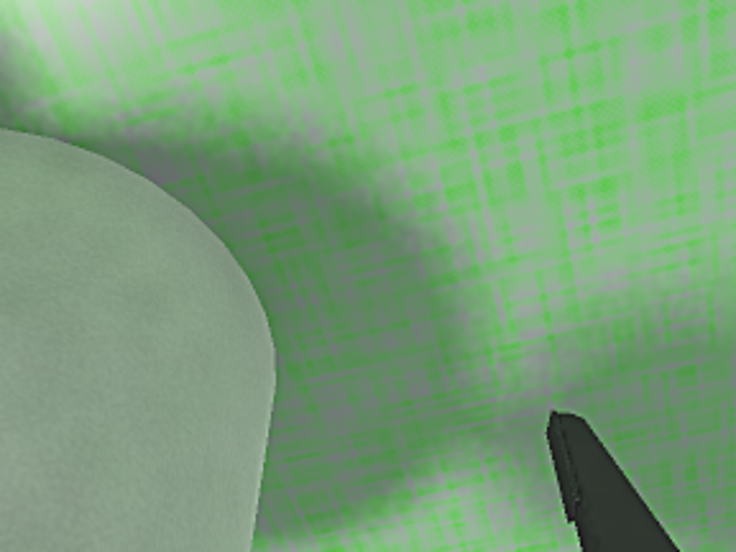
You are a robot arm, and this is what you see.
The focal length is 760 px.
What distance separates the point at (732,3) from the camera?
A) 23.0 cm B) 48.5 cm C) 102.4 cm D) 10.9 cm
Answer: D) 10.9 cm
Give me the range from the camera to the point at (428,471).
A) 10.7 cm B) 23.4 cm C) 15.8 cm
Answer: C) 15.8 cm
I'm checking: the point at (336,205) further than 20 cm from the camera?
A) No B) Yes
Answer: A) No
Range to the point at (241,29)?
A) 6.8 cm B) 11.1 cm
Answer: B) 11.1 cm
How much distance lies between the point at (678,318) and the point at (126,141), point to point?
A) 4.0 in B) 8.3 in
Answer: A) 4.0 in
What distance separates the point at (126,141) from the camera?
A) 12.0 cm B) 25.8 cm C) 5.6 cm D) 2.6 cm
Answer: A) 12.0 cm
